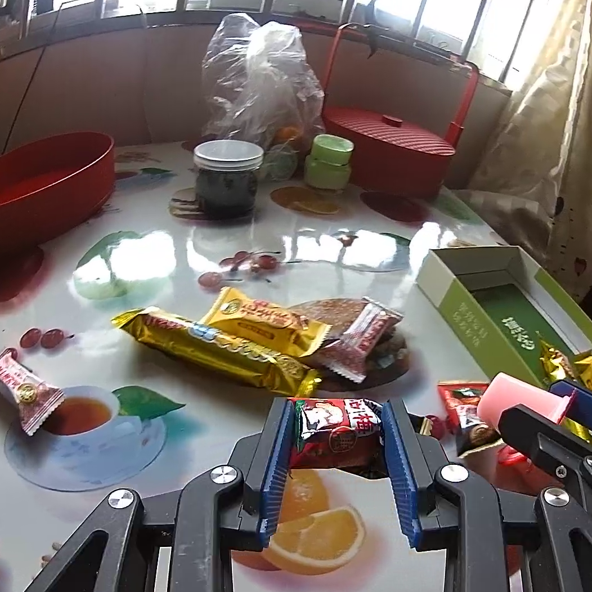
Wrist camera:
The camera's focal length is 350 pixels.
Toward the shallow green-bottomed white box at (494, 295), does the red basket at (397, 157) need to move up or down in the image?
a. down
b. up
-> a. down
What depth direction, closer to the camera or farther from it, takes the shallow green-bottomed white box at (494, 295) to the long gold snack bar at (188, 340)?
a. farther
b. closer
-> b. closer
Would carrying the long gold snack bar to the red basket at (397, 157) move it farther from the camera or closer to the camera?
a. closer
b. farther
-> b. farther
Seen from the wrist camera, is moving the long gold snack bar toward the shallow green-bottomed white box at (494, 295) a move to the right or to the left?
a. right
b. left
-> a. right
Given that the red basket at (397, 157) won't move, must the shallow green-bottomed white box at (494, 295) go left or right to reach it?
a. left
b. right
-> a. left
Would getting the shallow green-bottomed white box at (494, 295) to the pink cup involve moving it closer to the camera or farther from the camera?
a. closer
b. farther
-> a. closer
